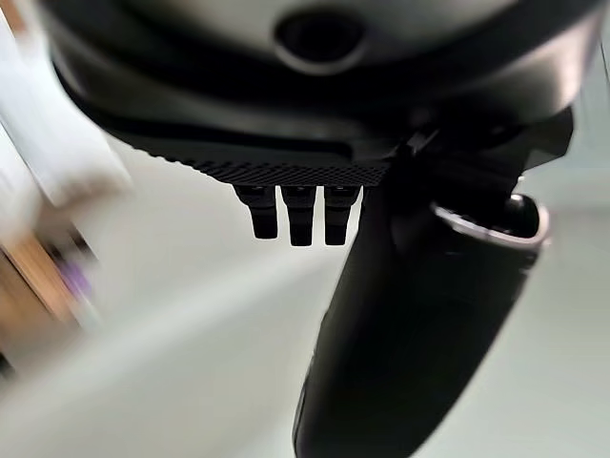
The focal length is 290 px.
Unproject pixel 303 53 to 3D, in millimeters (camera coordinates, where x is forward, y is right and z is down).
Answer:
(50, -3, -32)

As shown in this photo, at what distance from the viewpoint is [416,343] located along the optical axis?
6.1 cm

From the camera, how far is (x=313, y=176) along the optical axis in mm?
87

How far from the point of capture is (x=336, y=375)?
0.07 metres

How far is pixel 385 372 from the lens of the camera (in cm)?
6.6

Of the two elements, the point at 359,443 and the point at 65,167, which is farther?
the point at 65,167

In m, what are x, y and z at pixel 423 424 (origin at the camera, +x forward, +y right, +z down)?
(0.071, 0.026, 0.045)

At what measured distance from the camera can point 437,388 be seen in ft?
0.22

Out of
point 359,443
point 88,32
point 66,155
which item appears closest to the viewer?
point 88,32

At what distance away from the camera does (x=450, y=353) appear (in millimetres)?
62

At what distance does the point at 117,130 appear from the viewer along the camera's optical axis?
0.200ft

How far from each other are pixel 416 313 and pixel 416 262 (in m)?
0.01

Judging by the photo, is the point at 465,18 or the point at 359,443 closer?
the point at 465,18

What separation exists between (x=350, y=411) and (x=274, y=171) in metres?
0.07

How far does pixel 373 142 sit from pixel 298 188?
7.3cm

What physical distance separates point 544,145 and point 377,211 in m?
0.04

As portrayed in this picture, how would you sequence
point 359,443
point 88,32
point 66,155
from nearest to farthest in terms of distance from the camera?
1. point 88,32
2. point 359,443
3. point 66,155

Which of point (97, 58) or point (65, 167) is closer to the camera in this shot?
point (97, 58)

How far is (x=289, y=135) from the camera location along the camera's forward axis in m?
0.06

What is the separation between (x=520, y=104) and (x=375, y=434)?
82mm

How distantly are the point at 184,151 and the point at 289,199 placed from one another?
8.0 cm

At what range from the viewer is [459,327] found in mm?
60

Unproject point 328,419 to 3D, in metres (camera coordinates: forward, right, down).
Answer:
(0.075, 0.002, 0.046)
